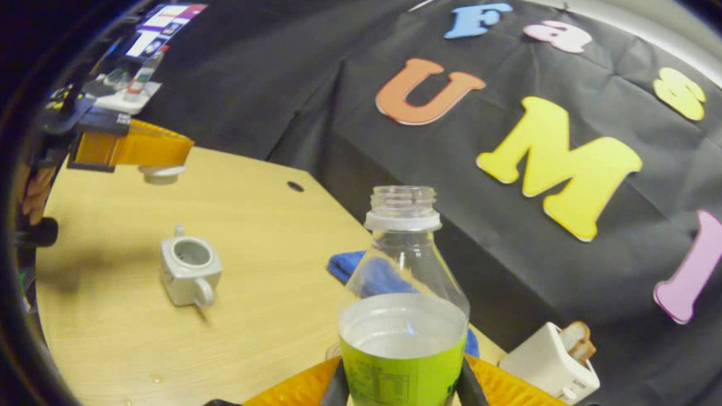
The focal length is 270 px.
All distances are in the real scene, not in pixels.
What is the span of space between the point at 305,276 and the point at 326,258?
0.101 meters

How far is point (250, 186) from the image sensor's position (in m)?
0.686

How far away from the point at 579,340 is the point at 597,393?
299 mm

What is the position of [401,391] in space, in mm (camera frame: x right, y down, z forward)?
(14, 93, 88)

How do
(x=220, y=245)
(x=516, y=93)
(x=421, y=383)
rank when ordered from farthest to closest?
(x=516, y=93) → (x=220, y=245) → (x=421, y=383)

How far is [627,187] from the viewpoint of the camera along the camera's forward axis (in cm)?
39.2

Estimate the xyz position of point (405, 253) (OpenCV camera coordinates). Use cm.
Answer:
(1.9, 2.4, 10.9)

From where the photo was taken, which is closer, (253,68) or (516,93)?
(516,93)

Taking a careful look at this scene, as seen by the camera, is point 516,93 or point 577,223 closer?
point 577,223

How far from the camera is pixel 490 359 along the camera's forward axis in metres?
0.427

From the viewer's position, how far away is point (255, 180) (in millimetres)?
747

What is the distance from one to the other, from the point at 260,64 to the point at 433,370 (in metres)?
1.128

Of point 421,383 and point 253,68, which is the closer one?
point 421,383

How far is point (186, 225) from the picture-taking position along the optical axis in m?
0.411

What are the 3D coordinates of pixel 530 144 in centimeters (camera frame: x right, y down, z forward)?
(42.3, -19.1, 57.3)

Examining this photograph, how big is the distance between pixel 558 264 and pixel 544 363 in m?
0.282

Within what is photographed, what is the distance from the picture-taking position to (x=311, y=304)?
1.192ft

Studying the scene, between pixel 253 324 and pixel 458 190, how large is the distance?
57.2cm

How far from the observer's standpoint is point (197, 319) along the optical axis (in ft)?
0.774

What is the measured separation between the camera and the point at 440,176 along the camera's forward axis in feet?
2.262

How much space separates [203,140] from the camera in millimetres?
896

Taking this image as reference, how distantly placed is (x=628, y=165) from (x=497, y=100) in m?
0.430

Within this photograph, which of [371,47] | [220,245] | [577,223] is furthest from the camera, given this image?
[371,47]
